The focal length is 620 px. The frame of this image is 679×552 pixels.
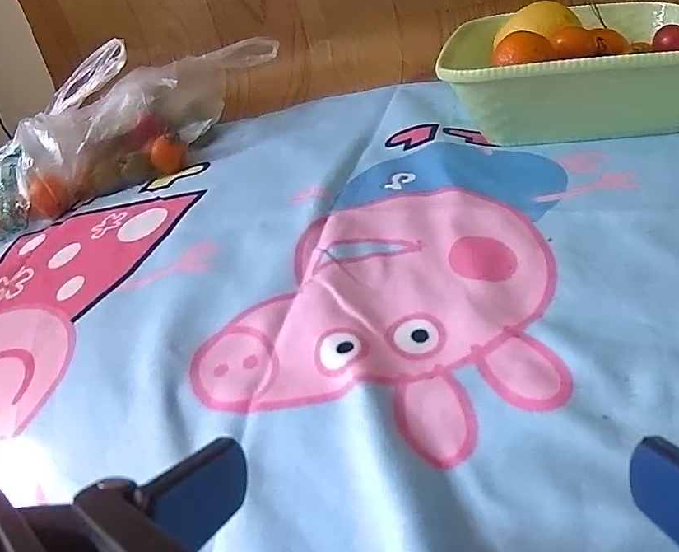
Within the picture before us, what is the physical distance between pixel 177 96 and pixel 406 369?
1.220 feet

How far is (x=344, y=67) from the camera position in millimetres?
553

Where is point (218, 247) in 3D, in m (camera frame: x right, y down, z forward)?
(-0.070, -0.016, 0.350)

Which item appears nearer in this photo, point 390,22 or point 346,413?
point 346,413

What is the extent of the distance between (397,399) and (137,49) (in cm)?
54.7

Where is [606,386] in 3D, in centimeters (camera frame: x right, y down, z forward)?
(8.8, 3.7, 18.9)

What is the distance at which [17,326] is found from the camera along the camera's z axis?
0.359 m

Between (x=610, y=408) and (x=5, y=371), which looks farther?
(x=5, y=371)

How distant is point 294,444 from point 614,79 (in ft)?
0.813

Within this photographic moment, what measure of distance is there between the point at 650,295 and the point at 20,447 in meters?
0.290

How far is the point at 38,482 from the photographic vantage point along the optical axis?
0.238 m

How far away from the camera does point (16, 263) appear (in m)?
0.449

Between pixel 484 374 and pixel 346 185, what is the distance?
7.33 inches

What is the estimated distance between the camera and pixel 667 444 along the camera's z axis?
0.118 m

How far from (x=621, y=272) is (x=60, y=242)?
398 millimetres

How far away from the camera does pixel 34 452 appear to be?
255 millimetres

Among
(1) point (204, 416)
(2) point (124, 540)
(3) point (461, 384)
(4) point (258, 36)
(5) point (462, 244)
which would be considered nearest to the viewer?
(2) point (124, 540)

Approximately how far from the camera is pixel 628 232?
0.824ft

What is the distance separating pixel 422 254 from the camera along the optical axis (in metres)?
0.285

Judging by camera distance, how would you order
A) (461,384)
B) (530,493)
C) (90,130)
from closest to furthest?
(530,493), (461,384), (90,130)

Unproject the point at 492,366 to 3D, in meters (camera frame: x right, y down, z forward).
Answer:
(0.055, 0.032, 0.214)

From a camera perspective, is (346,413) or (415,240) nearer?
(346,413)

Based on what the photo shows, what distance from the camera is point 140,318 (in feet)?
1.037
